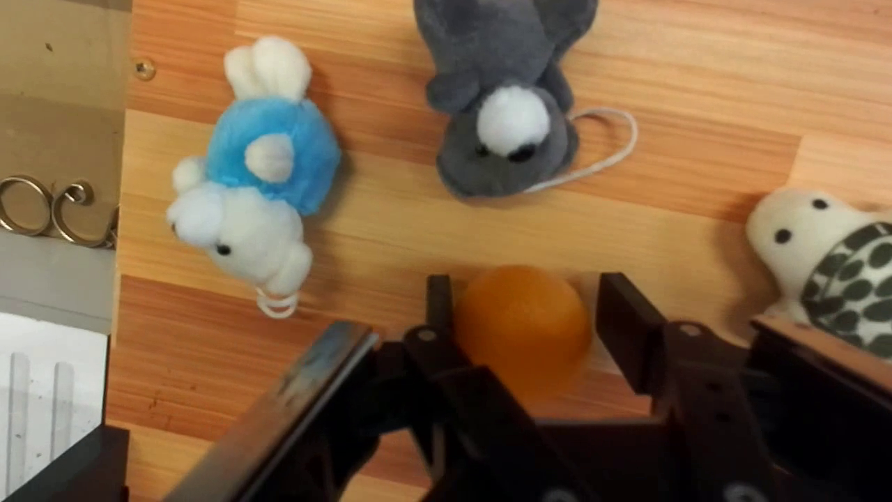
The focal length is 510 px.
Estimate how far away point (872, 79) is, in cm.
16.4
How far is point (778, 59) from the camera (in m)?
0.165
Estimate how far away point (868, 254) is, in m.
0.144
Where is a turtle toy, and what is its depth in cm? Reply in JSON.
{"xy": [836, 265], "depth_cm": 14.7}
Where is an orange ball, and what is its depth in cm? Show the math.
Pixel: (523, 325)
Edge pixels: (470, 280), (581, 369)
Apparent size = √((581 − 470)² + (369 − 280)²) = 142 px
Real size ≈ 4.3 cm
Depth = focal length × real size ÷ apparent size = 510 × 4.3 ÷ 142 = 15.4 cm
